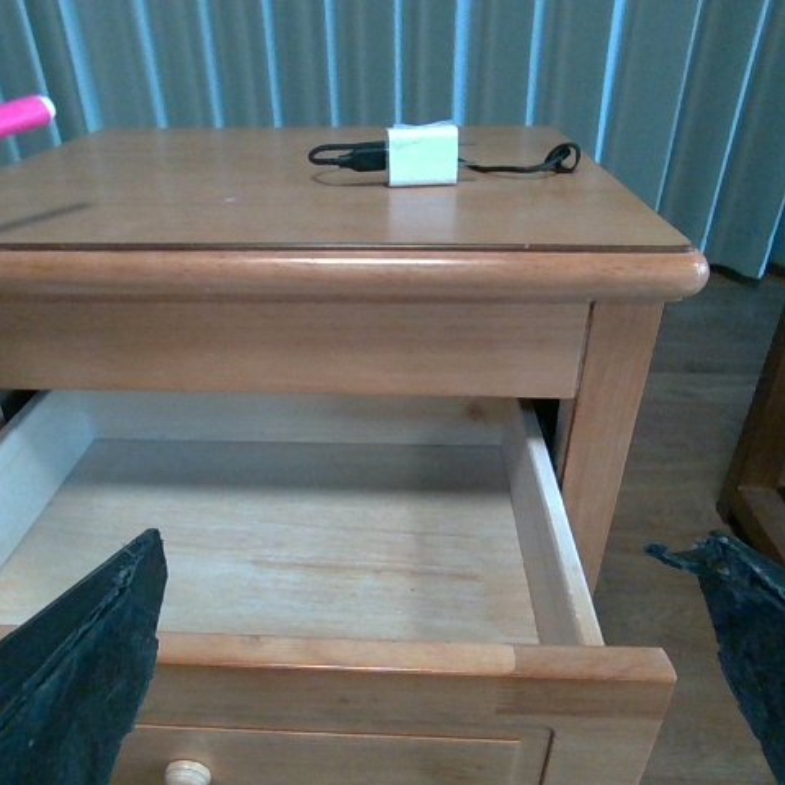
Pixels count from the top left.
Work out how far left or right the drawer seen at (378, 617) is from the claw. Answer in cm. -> Left: 0.2 cm.
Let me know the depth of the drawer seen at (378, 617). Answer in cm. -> Roughly 37.8 cm.
